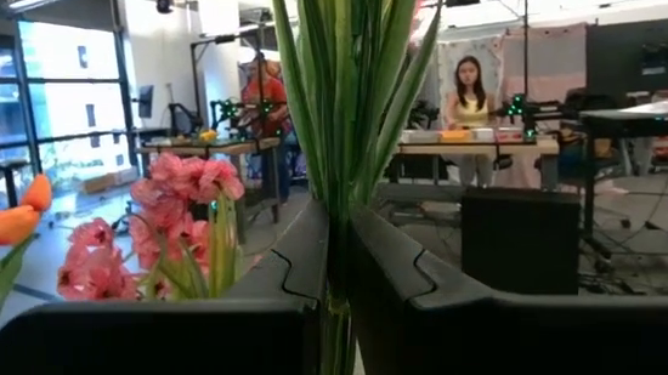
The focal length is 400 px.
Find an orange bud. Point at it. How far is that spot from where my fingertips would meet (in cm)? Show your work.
Where the fingertips would meet: at (341, 220), depth ≈ 10.9 cm
Orange bud: at (10, 225), depth ≈ 37.8 cm
Ahead = object depth - fingertip depth = 37.8 - 10.9 = 26.9 cm
Right of the fingertips ≈ -29.4 cm
Down from the fingertips ≈ 5.1 cm
Straight-line distance = √(ahead² + right² + down²) = √(26.9² + (-29.4)² + 5.1²) = 40.2 cm
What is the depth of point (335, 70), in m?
0.106
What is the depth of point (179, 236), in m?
0.202
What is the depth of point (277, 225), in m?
3.746
